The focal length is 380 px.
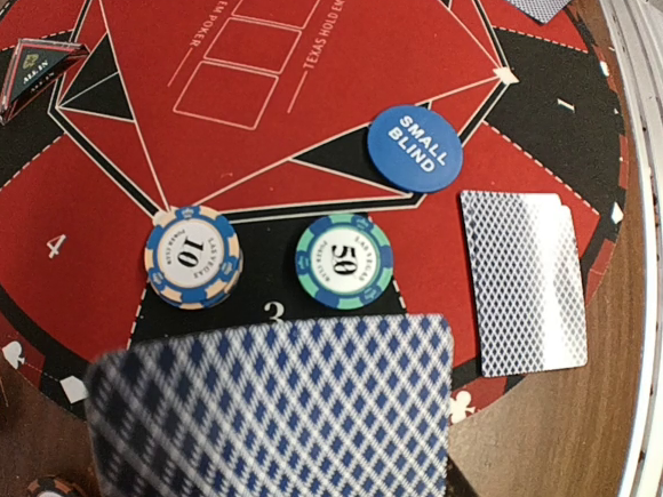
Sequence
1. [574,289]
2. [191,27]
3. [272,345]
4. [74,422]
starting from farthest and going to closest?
[191,27]
[574,289]
[74,422]
[272,345]

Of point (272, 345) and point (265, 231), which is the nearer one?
point (272, 345)

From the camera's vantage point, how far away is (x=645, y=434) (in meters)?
0.157

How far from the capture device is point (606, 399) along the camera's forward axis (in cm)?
16.1

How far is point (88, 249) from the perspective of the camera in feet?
0.512

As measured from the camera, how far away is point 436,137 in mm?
181

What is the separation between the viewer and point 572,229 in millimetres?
176

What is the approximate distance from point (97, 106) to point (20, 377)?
14.6cm

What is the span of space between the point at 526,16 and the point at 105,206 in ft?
0.973

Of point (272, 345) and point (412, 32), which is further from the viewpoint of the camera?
point (412, 32)

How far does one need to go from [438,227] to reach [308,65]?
4.29 inches

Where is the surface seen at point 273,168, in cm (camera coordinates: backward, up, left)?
(-17.3, 3.7, 2.7)

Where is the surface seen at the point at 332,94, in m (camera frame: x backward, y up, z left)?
(-0.186, 0.079, 0.000)

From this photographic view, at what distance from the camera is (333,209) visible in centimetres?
17.1

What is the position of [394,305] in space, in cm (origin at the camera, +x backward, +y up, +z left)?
(-16.2, -2.4, -2.7)

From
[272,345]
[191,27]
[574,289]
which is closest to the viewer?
[272,345]

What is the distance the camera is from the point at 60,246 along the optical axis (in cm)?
15.5

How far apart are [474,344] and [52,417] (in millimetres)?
202

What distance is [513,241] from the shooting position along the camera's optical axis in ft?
0.568

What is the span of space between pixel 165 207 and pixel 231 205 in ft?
0.103

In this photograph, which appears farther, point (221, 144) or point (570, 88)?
point (570, 88)

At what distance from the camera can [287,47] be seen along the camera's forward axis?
0.631 feet

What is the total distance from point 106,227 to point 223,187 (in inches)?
2.33
